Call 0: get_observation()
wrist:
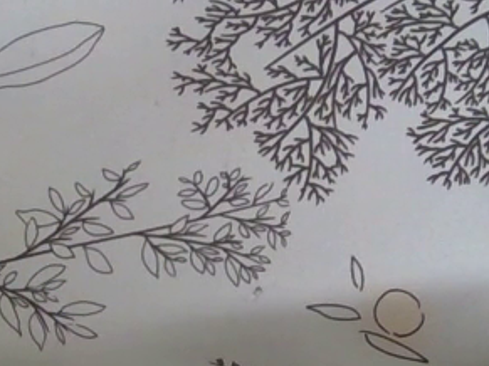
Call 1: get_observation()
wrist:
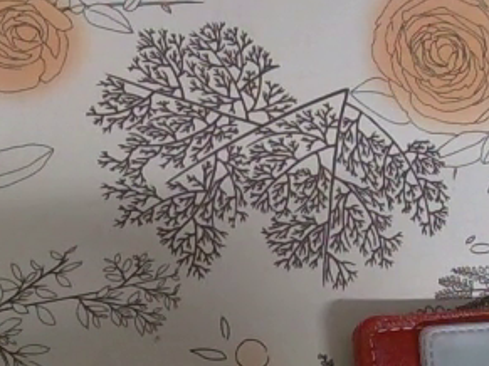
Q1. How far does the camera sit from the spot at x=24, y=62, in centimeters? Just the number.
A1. 14.9

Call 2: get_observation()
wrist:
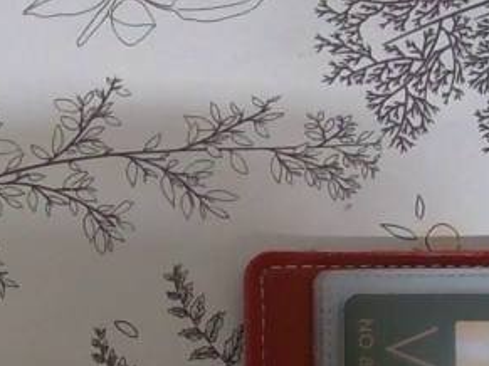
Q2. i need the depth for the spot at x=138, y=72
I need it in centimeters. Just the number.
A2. 13.6

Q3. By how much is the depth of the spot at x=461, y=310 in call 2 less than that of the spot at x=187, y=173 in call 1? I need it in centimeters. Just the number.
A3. 2.1

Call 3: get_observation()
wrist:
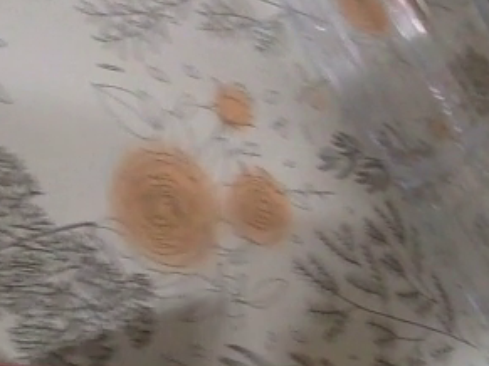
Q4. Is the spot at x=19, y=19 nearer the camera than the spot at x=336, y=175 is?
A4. Yep.

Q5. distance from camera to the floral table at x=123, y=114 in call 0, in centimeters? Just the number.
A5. 10.3

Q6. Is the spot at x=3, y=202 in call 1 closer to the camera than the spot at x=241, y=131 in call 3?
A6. Yep.

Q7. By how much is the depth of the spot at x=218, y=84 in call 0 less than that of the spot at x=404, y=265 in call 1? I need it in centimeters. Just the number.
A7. 5.1

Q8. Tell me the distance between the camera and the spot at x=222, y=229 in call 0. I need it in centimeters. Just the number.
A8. 10.0

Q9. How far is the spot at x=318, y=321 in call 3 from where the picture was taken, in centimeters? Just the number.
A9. 24.4

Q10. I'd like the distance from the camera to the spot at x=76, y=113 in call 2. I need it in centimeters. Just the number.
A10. 13.2

